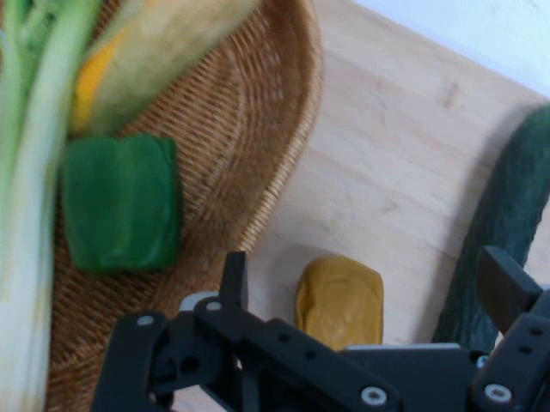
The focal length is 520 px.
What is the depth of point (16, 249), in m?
0.286
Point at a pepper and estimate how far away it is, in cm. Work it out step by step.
Location: (121, 189)
Edges: (120, 139), (125, 270)
Size in pixels = √((125 − 120)² + (270 − 139)²) = 131 px
Real size ≈ 7.1 cm
Distance from the camera = focal length × real size ÷ size in pixels = 520 × 7.1 ÷ 131 = 28.2 cm
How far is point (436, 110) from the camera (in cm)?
37.7
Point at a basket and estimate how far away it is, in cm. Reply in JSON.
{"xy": [239, 115], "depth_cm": 35.6}
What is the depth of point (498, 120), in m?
0.378
